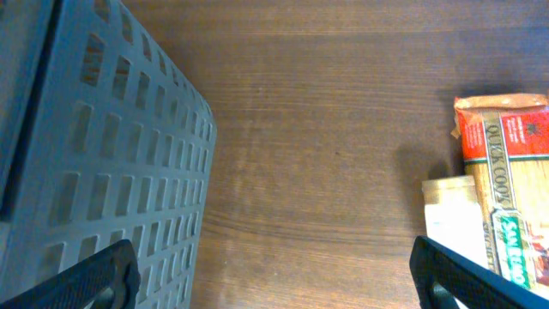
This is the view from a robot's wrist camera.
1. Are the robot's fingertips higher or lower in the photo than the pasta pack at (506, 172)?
lower
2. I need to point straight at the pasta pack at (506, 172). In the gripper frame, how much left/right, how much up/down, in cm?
23.4 centimetres right and 6.7 centimetres down
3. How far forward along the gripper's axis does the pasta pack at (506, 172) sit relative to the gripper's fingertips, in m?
0.173 metres
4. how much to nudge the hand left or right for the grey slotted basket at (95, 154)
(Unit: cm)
10.1 centimetres left
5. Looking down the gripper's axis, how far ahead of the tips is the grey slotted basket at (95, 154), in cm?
7.0 centimetres
